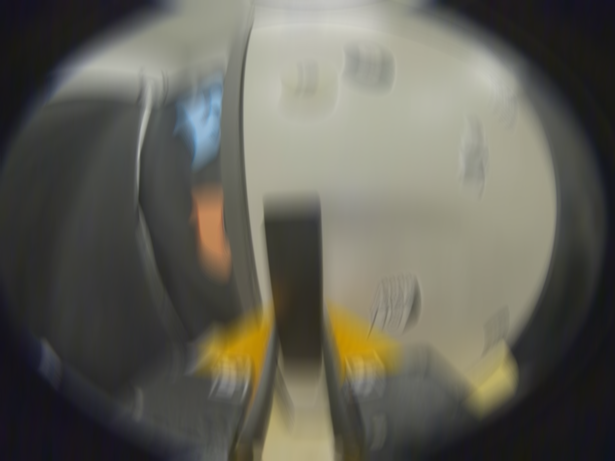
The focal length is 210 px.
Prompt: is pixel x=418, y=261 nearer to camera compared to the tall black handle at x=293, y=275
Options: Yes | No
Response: No

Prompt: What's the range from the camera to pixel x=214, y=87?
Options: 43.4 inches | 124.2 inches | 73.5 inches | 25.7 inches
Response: 25.7 inches

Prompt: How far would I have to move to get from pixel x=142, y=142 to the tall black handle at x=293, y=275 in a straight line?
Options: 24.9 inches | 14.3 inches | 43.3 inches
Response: 43.3 inches

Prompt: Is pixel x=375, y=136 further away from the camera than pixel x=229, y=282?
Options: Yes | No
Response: No

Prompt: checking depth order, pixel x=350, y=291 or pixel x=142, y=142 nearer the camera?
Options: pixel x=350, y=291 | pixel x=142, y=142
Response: pixel x=350, y=291

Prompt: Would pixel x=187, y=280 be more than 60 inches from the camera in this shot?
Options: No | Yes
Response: No

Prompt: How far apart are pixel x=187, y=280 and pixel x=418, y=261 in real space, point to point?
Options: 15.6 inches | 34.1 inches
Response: 34.1 inches

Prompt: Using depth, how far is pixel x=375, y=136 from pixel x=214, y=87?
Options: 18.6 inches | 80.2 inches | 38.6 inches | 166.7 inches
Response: 38.6 inches

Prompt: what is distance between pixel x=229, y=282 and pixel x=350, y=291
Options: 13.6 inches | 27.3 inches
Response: 27.3 inches

